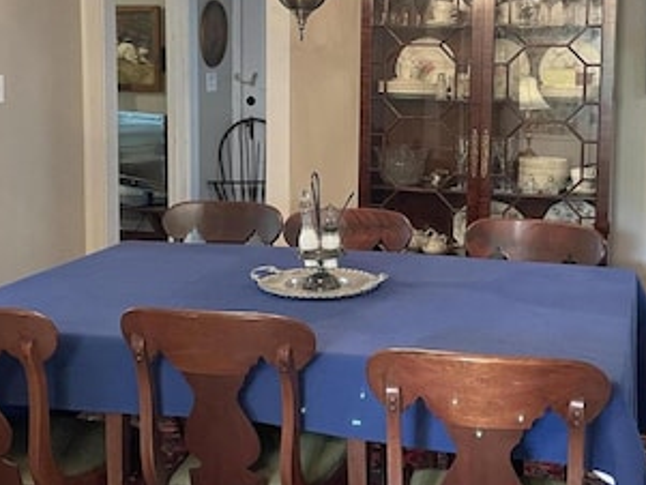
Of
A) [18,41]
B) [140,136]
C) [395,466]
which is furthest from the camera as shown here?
[140,136]

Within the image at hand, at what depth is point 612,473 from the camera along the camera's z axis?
1930 millimetres

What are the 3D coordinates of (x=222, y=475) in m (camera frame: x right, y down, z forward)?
(-0.22, 0.50, 2.19)

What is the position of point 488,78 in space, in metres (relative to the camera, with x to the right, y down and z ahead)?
(0.65, -0.65, 3.78)

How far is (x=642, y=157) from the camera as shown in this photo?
155 inches

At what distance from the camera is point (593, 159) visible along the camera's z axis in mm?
3740

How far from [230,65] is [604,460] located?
5382 millimetres

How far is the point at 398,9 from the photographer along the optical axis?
3.89 meters

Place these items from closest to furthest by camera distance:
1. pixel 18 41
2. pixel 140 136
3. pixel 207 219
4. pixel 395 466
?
1. pixel 395 466
2. pixel 207 219
3. pixel 18 41
4. pixel 140 136

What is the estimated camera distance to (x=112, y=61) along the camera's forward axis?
468 centimetres

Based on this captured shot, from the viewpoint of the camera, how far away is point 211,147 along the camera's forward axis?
666 cm

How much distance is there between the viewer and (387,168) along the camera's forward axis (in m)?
4.01

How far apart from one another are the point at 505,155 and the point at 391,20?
718 millimetres

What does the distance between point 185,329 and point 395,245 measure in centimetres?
140

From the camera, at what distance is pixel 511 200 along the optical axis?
12.8ft

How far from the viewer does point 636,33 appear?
3.86m

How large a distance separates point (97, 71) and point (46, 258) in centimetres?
91

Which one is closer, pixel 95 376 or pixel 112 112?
pixel 95 376

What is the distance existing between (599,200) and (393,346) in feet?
6.10

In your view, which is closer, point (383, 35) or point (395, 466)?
point (395, 466)

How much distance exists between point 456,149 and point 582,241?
37.1 inches

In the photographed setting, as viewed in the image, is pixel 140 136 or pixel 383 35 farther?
pixel 140 136

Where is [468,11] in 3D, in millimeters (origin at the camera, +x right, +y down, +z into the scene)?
(581, -917, 3785)
